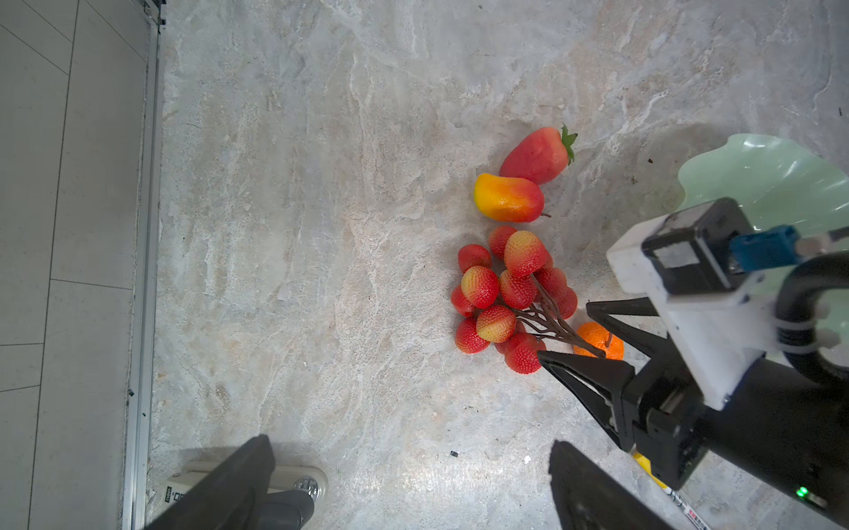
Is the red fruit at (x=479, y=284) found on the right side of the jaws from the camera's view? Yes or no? yes
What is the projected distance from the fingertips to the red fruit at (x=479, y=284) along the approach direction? About 8.9 inches along the axis.
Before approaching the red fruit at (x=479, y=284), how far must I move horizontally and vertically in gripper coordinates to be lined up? You'd move 3.0 inches to the right and 2.7 inches down.
